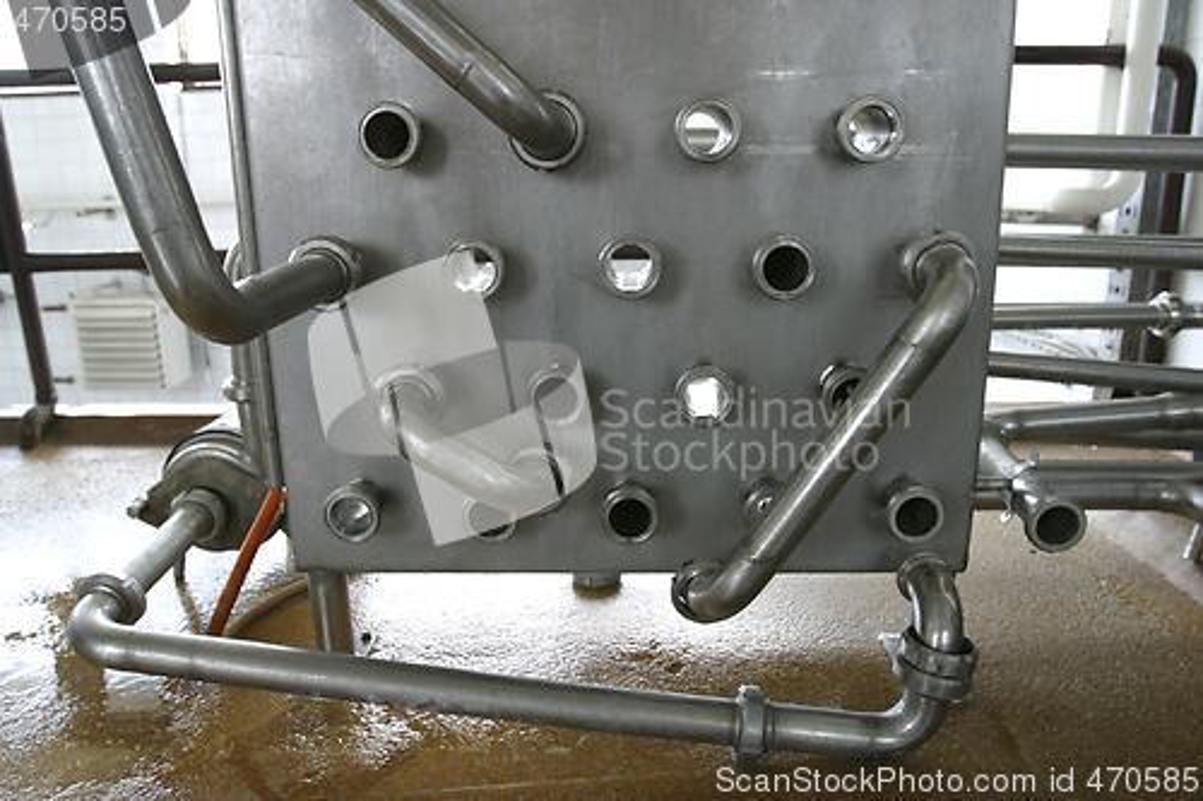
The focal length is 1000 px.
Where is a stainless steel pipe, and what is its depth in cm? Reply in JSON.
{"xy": [530, 698], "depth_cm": 116.0}
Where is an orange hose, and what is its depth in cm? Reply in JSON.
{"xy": [246, 559], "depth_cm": 147.4}
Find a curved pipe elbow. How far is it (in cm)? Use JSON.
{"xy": [850, 431], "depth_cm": 101.0}
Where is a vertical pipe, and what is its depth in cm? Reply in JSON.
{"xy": [330, 612], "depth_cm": 131.6}
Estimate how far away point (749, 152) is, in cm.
110.7
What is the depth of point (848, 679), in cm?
142.5
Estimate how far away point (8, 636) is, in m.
1.571
